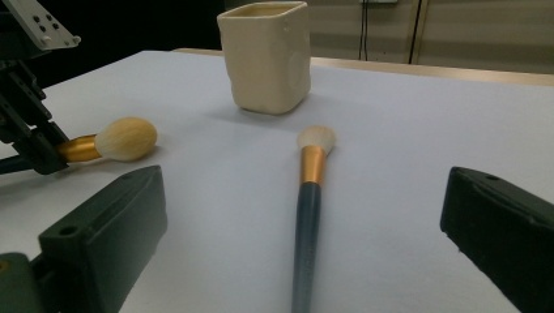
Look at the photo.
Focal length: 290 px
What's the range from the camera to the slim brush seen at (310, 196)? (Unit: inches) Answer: 8.0 inches
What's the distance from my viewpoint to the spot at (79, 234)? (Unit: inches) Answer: 2.1 inches
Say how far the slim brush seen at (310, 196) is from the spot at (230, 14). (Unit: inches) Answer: 9.0 inches
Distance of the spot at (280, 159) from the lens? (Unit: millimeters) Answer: 265 millimeters
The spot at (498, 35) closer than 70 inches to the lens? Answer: yep
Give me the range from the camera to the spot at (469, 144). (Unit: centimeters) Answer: 25.4 centimeters
